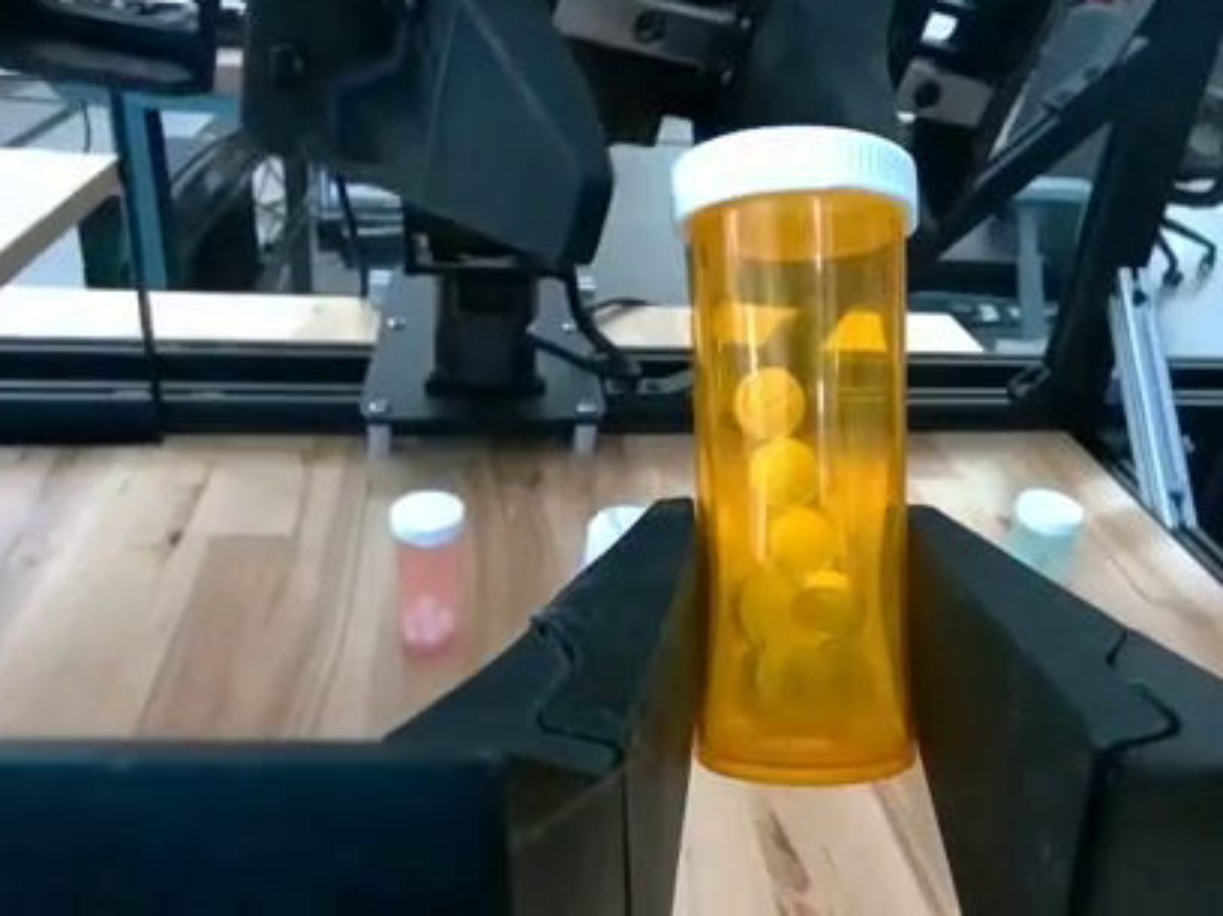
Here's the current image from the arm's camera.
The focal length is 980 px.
Please work out how wide the orange medicine bottle seen at (x=803, y=464) is. [m] Format: JSON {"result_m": 0.021}
How much length does the orange medicine bottle seen at (x=803, y=464) have, in m? Format: JSON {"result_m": 0.056}
